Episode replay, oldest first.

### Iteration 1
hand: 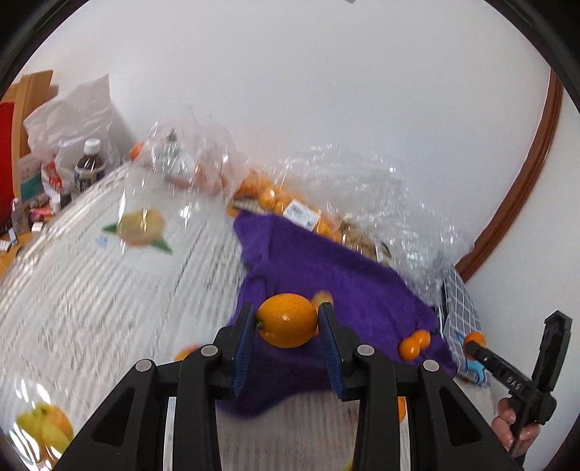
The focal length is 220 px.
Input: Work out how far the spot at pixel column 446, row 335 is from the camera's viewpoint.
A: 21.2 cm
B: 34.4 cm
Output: B

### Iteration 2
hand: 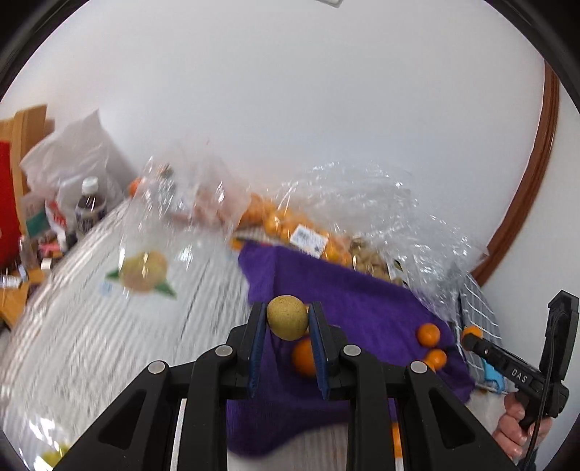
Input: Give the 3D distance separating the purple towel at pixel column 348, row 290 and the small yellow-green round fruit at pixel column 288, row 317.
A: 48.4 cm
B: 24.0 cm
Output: B

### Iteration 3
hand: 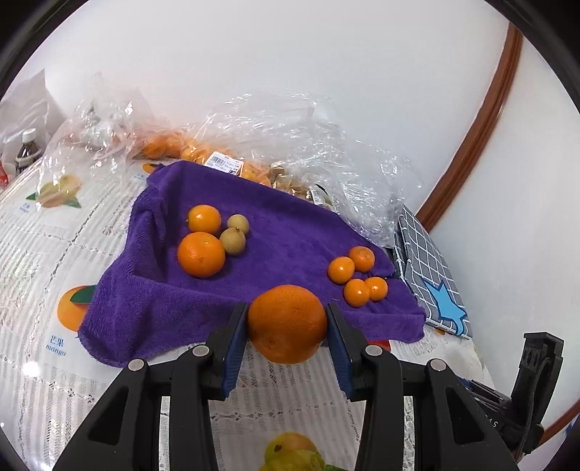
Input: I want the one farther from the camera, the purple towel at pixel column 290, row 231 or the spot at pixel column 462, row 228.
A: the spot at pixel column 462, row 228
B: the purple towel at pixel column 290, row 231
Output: A
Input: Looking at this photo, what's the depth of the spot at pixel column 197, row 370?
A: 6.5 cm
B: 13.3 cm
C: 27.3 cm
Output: A
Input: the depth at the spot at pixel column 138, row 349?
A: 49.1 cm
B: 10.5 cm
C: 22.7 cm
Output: B
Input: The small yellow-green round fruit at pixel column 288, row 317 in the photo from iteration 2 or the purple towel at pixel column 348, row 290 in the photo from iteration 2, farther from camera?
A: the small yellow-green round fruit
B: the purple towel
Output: B
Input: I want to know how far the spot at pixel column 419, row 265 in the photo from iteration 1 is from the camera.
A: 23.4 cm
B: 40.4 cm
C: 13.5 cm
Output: B
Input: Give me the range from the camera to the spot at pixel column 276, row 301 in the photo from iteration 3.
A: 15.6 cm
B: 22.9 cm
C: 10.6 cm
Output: C
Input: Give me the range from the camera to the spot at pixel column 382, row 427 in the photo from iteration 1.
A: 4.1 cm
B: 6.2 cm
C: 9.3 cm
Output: A
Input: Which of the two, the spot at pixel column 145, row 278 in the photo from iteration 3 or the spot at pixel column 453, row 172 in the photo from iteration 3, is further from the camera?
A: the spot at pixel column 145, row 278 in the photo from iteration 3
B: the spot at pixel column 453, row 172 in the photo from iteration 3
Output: B
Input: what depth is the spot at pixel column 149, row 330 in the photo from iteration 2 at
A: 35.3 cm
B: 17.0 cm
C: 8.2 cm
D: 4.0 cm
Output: B
